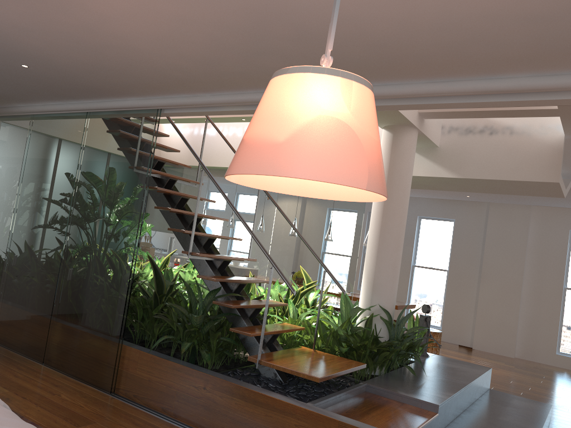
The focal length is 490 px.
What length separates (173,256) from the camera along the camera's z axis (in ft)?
23.2

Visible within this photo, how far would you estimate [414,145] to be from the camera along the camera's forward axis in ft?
14.8

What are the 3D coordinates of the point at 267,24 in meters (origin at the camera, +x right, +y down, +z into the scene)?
(-0.08, -0.88, 2.30)

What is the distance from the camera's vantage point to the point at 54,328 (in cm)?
432

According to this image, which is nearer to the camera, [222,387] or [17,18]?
[17,18]

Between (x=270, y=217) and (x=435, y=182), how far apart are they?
206 centimetres

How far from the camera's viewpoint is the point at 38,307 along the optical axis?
14.7 feet

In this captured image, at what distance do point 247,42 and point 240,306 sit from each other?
77.7 inches

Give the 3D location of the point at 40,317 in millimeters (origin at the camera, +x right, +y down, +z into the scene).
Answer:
(-2198, 935, 4446)

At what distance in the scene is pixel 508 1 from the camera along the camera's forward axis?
71.6 inches

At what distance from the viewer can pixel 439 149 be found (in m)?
5.08

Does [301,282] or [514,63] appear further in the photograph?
[301,282]

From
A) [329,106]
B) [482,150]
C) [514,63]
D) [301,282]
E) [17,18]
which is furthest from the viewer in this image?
[301,282]

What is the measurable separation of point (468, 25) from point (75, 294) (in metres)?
3.67

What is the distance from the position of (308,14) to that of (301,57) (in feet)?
1.60

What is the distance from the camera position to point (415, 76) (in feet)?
8.73

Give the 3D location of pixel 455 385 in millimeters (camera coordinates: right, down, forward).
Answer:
(1462, 1476, 4258)

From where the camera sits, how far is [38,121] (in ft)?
16.1

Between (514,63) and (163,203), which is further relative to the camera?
(163,203)

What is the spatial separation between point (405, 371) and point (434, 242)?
5.68m

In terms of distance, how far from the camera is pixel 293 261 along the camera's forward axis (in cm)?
600

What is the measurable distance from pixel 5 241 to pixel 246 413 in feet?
10.8

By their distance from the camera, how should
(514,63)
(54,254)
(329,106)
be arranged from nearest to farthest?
(329,106) → (514,63) → (54,254)
